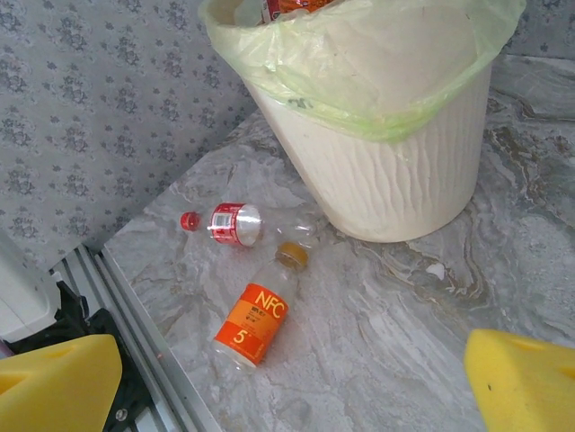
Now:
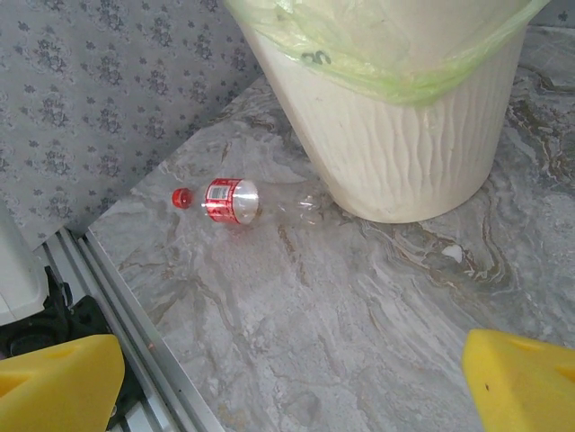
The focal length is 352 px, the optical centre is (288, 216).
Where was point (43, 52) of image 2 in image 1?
[67, 87]
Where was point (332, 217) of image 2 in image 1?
[327, 237]
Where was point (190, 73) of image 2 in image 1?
[199, 100]
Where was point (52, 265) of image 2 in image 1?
[69, 280]
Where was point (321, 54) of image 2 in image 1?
[304, 100]
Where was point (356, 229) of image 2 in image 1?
[348, 247]
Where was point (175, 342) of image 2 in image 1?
[181, 352]
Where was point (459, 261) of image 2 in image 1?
[441, 278]
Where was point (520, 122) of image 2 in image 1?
[502, 148]
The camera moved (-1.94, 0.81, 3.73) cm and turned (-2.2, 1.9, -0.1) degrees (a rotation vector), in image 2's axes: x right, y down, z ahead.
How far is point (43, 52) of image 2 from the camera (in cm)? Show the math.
Same point in image 1: (67, 87)
Lens distortion: small
Without the rotation = (67, 87) rotated by (2.2, -1.9, 0.1) degrees = (47, 68)
Shift in y = 68 - 52 = 16 px
Pixels from centre = 68 - 216 = -148 px
Depth = (focal length × move down - pixels from centre × move ahead) / shift = (352 × 0.81 - (-148) × 3.73) / 16 = (285.12 - (-552.04)) / 16 = 837.16 / 16 = 52.3 cm
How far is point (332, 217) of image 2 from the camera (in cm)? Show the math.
Same point in image 1: (327, 237)
Lens distortion: small
Without the rotation = (327, 237) rotated by (2.2, -1.9, 0.1) degrees = (315, 223)
Shift in x = 315 - 332 = -17 px
Pixels from centre = 315 - 288 = 27 px
Depth = (focal length × move right - pixels from centre × move ahead) / shift = (352 × (-1.94) - 27 × 3.73) / (-17) = (-682.88 - 100.71) / (-17) = -783.59 / (-17) = 46.1 cm
